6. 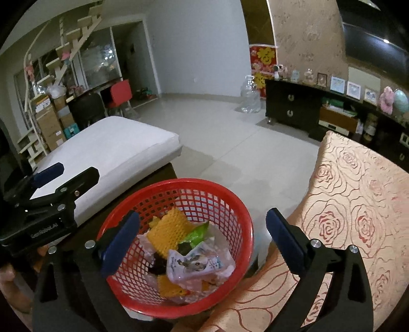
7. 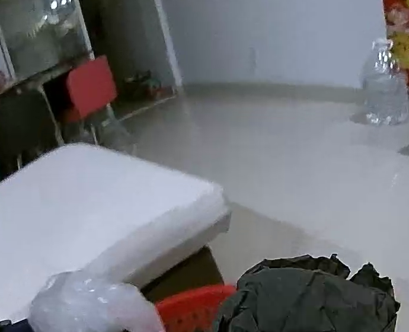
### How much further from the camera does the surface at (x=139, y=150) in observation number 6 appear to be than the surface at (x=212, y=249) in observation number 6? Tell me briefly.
23.7 centimetres behind.

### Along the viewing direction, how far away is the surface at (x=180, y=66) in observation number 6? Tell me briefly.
That's 240.1 centimetres.

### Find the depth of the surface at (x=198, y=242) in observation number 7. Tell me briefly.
Roughly 54.8 centimetres from the viewpoint.

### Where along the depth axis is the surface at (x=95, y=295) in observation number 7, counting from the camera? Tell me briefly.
18.5 centimetres, roughly.

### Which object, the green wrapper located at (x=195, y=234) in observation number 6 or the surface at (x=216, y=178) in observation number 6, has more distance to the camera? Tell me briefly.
The surface at (x=216, y=178) in observation number 6 is the farther one.

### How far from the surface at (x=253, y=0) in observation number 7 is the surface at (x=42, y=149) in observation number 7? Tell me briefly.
About 172.9 centimetres.

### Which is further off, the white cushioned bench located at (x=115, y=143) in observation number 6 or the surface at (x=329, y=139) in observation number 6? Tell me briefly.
The white cushioned bench located at (x=115, y=143) in observation number 6 lies farther out.

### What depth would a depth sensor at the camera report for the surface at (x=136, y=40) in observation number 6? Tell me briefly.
267.6 centimetres from the camera.

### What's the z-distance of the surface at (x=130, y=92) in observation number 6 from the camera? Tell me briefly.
Somewhere near 200.8 centimetres.

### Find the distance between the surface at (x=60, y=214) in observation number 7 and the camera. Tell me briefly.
Approximately 61.6 centimetres.

